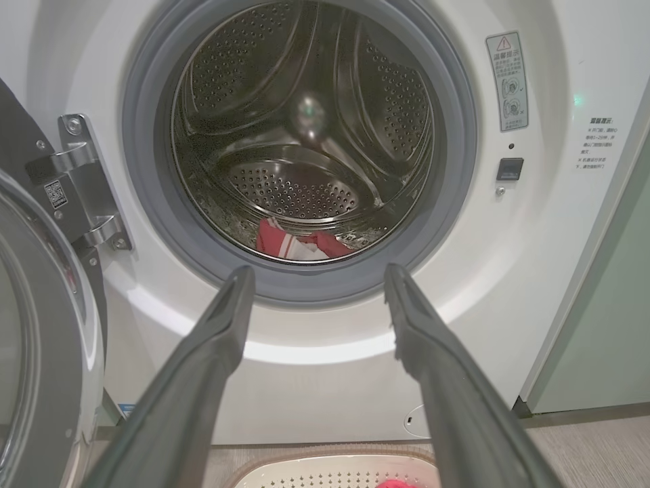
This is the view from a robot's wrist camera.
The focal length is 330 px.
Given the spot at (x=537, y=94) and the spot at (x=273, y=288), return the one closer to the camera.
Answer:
spot at (x=537, y=94)
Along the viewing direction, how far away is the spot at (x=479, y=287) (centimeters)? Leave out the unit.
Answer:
38.6
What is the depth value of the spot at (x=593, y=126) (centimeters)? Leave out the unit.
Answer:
27.9
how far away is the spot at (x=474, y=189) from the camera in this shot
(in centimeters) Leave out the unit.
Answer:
33.4
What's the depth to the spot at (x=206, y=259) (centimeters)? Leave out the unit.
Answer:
38.3
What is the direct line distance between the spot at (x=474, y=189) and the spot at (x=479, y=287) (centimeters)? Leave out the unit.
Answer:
12.0
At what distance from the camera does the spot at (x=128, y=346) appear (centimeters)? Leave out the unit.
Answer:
43.1
